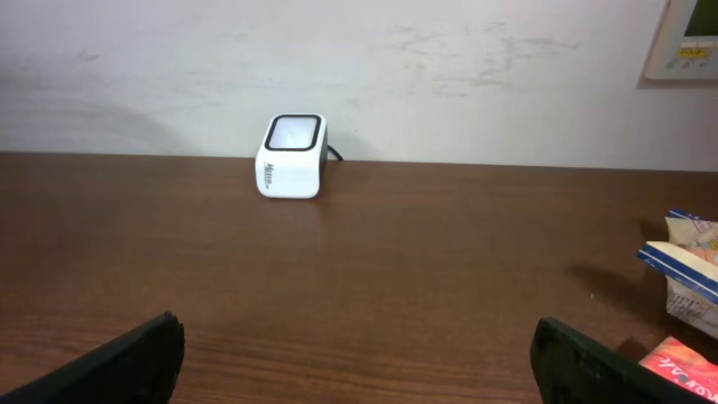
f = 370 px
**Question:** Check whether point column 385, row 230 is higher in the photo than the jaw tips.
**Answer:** yes

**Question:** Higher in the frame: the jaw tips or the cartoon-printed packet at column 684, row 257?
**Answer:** the cartoon-printed packet at column 684, row 257

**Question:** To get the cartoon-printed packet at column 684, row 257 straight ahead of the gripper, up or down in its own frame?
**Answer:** down

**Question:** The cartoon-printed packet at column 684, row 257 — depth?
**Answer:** ~27.4 cm

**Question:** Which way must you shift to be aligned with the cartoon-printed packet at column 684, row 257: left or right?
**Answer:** right

